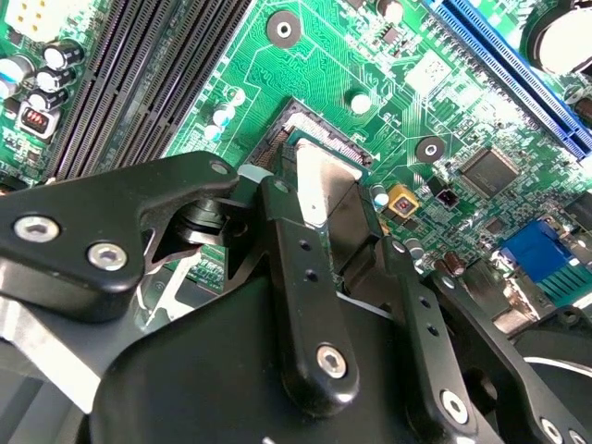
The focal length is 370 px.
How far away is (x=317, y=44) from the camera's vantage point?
0.128 metres

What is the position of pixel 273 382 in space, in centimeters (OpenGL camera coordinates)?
(-0.4, -2.8, -6.3)

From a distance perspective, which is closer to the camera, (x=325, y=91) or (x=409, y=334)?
(x=409, y=334)

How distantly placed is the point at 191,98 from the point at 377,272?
0.089 meters

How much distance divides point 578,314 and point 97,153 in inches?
7.41

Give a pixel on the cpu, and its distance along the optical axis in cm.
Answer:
(324, 180), 15.2 cm

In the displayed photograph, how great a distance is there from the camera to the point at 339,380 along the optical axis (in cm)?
6.2

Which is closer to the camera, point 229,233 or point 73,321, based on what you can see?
point 73,321

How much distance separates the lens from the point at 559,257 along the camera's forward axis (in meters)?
0.153

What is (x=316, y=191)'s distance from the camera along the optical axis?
0.485ft

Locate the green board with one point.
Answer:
[324, 66]

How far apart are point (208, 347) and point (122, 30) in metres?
0.110

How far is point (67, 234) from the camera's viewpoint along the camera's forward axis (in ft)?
0.210

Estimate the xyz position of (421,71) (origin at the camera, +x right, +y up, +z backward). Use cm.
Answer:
(4.6, 5.4, -13.4)

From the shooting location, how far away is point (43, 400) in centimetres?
20.7

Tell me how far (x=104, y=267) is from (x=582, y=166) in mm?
185

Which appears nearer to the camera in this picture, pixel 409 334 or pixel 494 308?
pixel 409 334

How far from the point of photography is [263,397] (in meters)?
0.060

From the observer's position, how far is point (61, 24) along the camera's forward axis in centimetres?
12.2
